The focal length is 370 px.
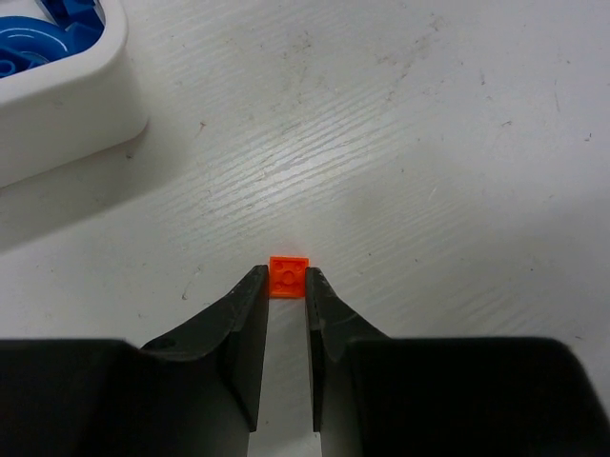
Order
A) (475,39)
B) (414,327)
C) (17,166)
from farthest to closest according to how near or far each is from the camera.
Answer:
(475,39), (414,327), (17,166)

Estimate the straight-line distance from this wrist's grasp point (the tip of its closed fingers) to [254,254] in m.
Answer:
0.019

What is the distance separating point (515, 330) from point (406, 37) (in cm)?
14.5

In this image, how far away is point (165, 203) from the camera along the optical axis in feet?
0.508

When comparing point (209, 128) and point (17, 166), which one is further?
point (209, 128)

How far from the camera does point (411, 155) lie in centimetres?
16.9

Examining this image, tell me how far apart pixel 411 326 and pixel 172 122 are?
135 millimetres

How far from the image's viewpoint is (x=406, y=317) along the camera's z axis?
0.525ft

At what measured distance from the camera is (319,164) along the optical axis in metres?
0.164

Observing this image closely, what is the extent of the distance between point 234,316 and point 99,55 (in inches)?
3.02

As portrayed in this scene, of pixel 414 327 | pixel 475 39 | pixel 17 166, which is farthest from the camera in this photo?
pixel 475 39

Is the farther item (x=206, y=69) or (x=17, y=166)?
(x=206, y=69)

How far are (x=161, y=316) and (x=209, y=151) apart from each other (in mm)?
71

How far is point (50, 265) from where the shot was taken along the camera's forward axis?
0.147 meters

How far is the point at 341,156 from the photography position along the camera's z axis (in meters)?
0.166

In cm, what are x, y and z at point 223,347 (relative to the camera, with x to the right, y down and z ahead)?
(-1.6, 2.1, 7.0)

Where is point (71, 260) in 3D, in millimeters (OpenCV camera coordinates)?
(-94, 11, 148)

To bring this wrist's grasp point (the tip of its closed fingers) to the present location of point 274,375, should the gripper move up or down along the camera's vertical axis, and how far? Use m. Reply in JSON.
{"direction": "down", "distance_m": 0.041}

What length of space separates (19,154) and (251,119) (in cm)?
8.6

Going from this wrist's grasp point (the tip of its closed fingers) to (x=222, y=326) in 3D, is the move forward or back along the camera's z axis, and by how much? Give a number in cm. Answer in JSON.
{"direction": "back", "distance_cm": 6.4}

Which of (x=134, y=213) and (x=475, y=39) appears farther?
(x=475, y=39)

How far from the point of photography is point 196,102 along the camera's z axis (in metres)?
0.162

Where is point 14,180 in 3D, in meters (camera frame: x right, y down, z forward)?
(-0.113, -0.021, 0.143)

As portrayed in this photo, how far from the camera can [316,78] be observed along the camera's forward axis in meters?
0.169

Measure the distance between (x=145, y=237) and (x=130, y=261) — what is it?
0.011 m

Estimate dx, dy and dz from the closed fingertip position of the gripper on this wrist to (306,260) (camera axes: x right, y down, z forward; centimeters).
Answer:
(0.5, -0.5, 0.6)

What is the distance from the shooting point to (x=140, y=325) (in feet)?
0.486
